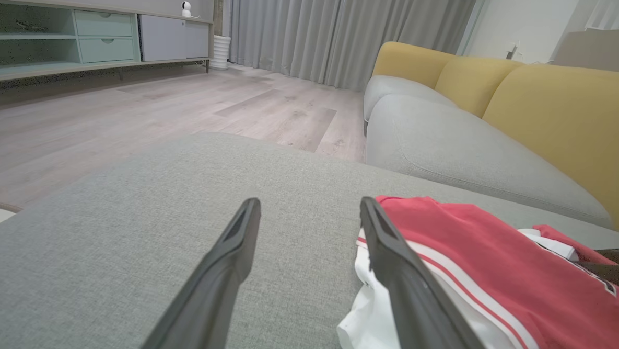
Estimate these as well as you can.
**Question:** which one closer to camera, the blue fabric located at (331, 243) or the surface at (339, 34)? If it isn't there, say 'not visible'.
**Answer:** not visible

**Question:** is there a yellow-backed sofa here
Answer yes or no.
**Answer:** yes

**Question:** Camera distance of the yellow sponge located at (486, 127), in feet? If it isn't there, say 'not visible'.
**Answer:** not visible

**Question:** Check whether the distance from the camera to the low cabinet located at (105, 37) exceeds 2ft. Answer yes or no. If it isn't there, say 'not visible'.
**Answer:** yes

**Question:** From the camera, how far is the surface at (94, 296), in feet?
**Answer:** Its depth is about 0.6ft.

